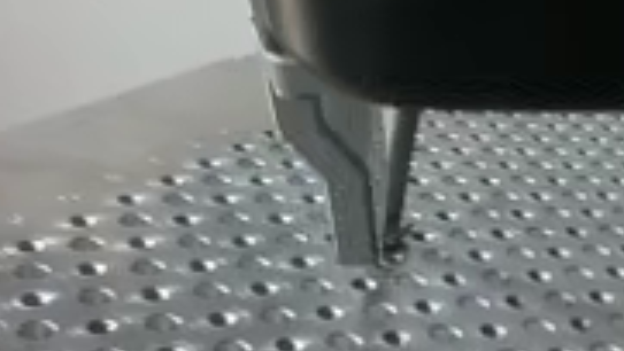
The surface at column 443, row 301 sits 0.293 meters from the camera.
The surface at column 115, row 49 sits 1.574 meters from the camera.
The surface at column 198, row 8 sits 1.480 meters from the camera.
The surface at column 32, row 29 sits 1.640 meters from the camera.
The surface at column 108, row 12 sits 1.561 meters from the camera.
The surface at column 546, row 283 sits 0.308 meters from the camera.
